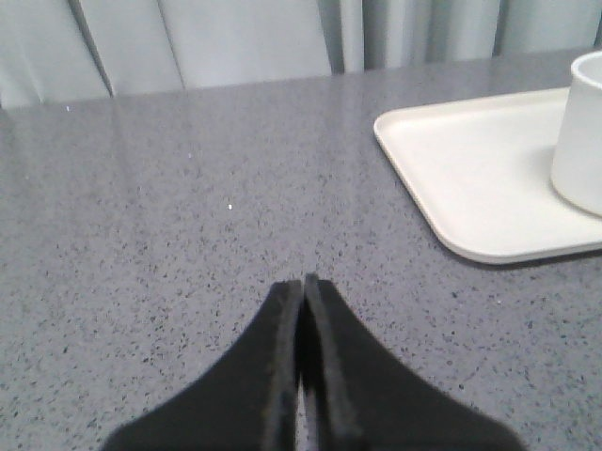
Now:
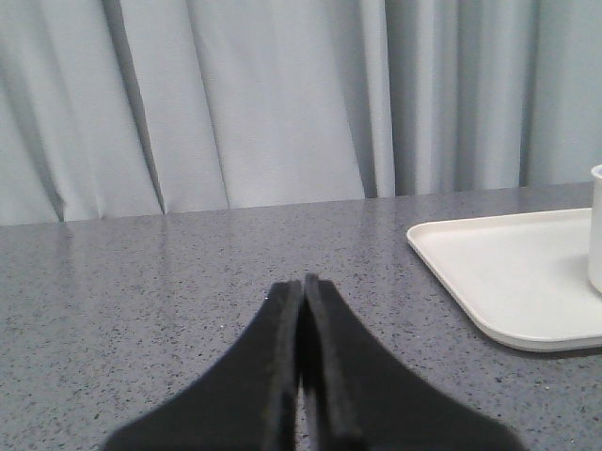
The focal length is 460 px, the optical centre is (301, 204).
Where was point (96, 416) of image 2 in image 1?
[66, 350]
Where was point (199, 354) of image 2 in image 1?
[164, 276]
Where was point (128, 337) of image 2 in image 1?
[89, 258]
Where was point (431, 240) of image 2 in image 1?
[398, 132]
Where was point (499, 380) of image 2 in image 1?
[455, 294]
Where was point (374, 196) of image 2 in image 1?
[341, 70]
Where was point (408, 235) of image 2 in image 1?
[375, 127]
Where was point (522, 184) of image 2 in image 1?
[495, 53]
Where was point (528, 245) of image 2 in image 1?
[495, 135]
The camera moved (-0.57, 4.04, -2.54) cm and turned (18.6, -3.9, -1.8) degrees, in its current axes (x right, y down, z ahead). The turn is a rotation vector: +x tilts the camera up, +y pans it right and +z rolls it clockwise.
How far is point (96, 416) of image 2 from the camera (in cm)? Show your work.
In image 1: (66, 350)
Lens distortion: small
Corrected for the turn = (66, 350) rotated by (-18.6, 3.9, 1.8) degrees = (60, 522)
Disparity in y = 522 - 416 = 106 px
Pixels from centre = 522 - 204 = 318 px
Depth = (focal length × move down - pixels from centre × move ahead) / disparity = (460 × 4.04 - 318 × (-2.54)) / 106 = (1858.4 - (-807.72)) / 106 = 2666.12 / 106 = 25.2 cm
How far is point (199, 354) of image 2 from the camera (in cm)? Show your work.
In image 1: (164, 276)
Lens distortion: small
Corrected for the turn = (164, 276) rotated by (-18.6, 3.9, 1.8) degrees = (180, 436)
Disparity in y = 436 - 354 = 82 px
Pixels from centre = 436 - 204 = 232 px
Depth = (focal length × move down - pixels from centre × move ahead) / disparity = (460 × 4.04 - 232 × (-2.54)) / 82 = (1858.4 - (-589.28)) / 82 = 2447.68 / 82 = 29.8 cm
